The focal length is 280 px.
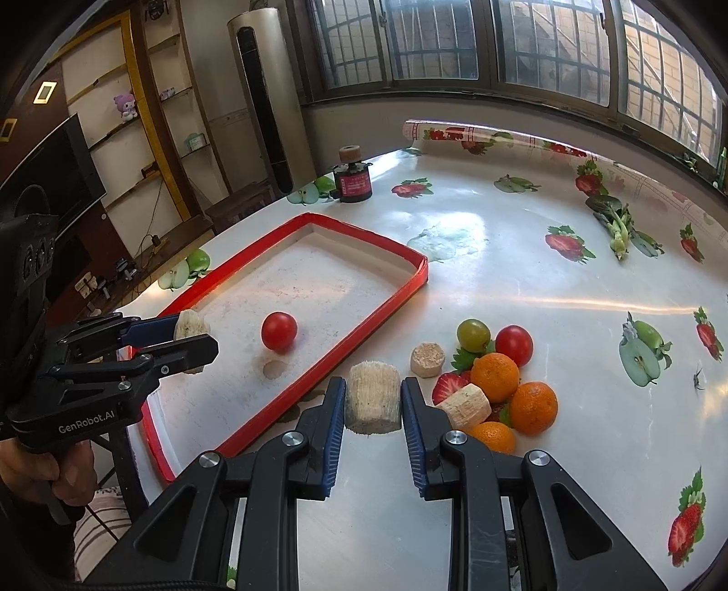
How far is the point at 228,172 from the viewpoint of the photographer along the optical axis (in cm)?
174.0

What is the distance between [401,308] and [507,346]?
0.106 metres

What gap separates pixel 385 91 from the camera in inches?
52.22

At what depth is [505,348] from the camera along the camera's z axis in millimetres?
191

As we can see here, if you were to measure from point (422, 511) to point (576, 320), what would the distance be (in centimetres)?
21.8

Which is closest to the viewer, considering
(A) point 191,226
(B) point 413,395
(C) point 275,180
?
(B) point 413,395

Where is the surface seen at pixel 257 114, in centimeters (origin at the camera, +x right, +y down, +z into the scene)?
(-77.1, -134.8, 143.4)

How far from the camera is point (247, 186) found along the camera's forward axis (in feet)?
5.083

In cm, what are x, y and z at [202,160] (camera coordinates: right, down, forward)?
(-122.0, -110.8, 153.2)

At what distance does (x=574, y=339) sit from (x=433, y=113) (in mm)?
1461

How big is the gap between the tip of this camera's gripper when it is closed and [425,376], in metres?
0.088

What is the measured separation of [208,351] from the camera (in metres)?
0.150

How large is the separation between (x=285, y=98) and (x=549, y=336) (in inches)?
81.05

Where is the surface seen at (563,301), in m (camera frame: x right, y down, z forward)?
(0.196, -0.012, 0.237)

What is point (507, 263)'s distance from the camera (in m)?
0.284

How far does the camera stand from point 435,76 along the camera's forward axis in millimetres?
1146

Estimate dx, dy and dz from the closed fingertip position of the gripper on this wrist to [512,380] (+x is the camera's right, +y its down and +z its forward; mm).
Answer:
(94, 9, 39)

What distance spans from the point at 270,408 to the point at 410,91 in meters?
1.648

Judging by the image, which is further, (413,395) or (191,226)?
(191,226)

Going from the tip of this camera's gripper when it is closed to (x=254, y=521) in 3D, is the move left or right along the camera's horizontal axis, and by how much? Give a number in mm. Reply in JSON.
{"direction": "left", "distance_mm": 26}

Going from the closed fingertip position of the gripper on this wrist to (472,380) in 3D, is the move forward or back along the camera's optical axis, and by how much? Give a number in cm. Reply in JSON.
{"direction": "forward", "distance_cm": 5.4}

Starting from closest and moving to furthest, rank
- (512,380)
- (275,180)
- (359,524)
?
(359,524)
(512,380)
(275,180)

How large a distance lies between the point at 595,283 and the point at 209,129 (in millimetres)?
2147

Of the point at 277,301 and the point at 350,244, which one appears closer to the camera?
the point at 277,301

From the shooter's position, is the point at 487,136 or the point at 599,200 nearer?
the point at 599,200

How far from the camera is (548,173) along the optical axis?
432 millimetres

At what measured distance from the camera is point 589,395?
0.169 meters
